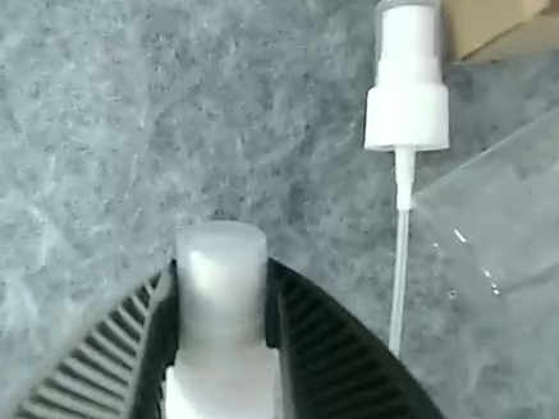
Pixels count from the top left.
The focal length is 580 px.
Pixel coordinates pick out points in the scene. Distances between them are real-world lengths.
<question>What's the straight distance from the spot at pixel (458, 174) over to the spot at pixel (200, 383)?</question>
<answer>roughly 9.5 cm</answer>
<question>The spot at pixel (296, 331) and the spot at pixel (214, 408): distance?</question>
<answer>Roughly 3.2 cm.</answer>
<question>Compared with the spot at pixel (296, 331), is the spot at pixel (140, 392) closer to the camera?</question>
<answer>yes</answer>
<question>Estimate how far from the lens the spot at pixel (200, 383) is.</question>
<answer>It's about 12.9 cm away.</answer>
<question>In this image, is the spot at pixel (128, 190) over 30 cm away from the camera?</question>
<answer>no</answer>
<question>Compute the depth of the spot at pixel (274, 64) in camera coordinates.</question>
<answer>17.0 cm or so.</answer>
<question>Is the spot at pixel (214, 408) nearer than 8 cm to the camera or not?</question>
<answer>no</answer>
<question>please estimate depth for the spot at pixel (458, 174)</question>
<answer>It's roughly 17.1 cm from the lens.</answer>
